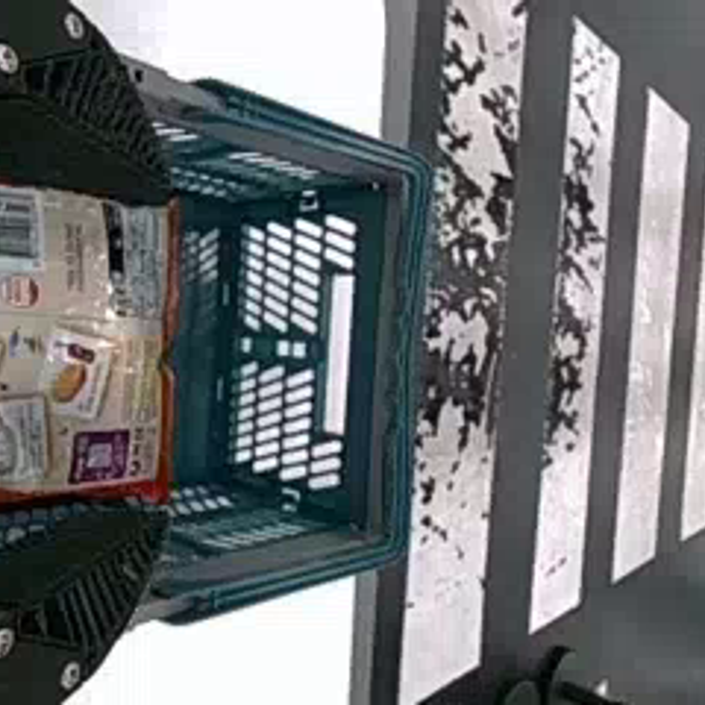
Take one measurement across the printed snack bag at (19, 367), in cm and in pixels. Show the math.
Real size ≈ 14.3 cm
Opposite edges: (19, 189), (19, 497)
Size in pixels = 497 - 189 = 308 px
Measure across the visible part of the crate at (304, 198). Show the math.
Real size ≈ 20.2 cm
Opposite edges: (280, 107), (280, 591)
Size in pixels = 591 - 107 = 484 px
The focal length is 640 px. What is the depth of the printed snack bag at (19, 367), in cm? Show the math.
Distance from the camera = focal length · real size / size in pixels = 640 · 14.3 / 308 = 29.7 cm
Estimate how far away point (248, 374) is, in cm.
40.5
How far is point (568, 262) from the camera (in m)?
2.365
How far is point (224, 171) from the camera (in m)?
0.340
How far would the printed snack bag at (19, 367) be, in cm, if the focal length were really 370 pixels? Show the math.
Distance from the camera = focal length · real size / size in pixels = 370 · 14.3 / 308 = 17.2 cm
